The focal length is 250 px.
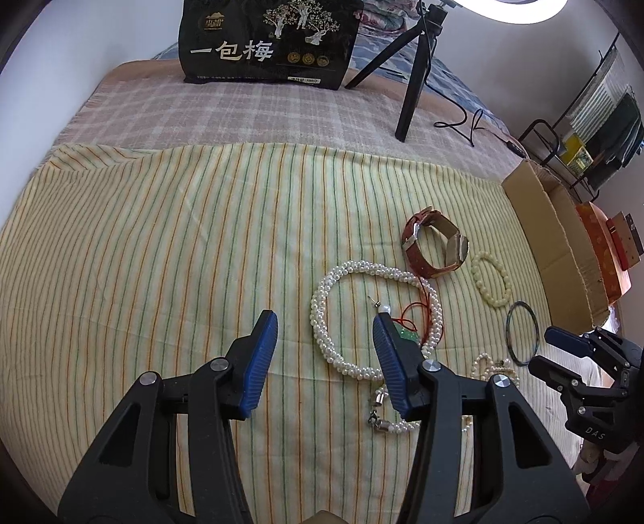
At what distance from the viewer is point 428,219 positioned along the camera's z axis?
20.3 centimetres

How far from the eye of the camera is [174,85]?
0.236 metres

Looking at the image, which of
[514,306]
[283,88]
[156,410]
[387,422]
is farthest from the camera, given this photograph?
[283,88]

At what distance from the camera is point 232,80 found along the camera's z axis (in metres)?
0.262

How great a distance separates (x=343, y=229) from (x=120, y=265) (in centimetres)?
16.9

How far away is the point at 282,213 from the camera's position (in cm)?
18.0

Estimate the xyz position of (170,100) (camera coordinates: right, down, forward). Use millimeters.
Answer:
(-189, -191, 219)

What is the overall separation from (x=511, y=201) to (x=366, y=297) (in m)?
0.294

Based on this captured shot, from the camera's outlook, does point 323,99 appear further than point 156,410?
Yes

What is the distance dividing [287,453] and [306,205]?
0.174m

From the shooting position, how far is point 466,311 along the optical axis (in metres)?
0.181

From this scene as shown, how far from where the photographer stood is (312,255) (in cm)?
17.2

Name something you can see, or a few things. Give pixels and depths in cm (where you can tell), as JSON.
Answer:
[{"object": "dark blue bangle", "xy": [522, 332]}, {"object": "rack", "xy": [556, 143]}, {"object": "orange box", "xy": [603, 249]}, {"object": "black printed bag", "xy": [267, 40]}, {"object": "brown-strap watch", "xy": [433, 246], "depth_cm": 20.6}, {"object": "open cardboard box", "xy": [543, 225]}]

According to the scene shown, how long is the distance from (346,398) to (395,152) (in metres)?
0.247

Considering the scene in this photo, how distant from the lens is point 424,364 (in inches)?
2.90

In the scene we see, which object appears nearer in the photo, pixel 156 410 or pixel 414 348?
pixel 156 410

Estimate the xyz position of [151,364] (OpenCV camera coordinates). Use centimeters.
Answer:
(-10.3, 6.6, 11.1)

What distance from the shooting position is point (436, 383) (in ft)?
0.213
